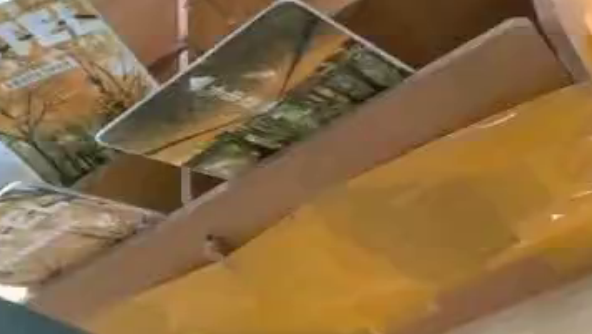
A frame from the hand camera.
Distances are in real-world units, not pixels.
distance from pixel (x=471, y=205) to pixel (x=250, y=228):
0.053 m
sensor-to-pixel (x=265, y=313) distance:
0.197 m
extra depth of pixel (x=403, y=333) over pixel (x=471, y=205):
0.040 m
